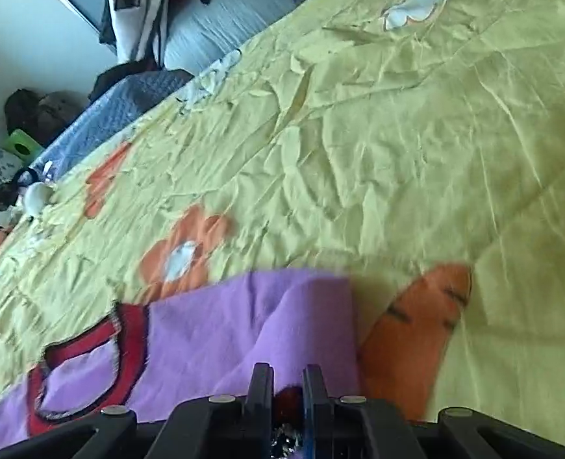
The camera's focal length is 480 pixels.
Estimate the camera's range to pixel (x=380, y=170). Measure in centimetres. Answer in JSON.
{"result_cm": 26.3}

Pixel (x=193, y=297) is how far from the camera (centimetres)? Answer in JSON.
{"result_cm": 29.8}

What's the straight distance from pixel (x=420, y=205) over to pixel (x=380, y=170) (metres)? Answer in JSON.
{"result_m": 0.044}

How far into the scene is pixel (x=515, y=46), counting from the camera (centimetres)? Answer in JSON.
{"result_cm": 25.0}

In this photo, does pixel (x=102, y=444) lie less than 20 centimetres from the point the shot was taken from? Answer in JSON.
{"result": true}

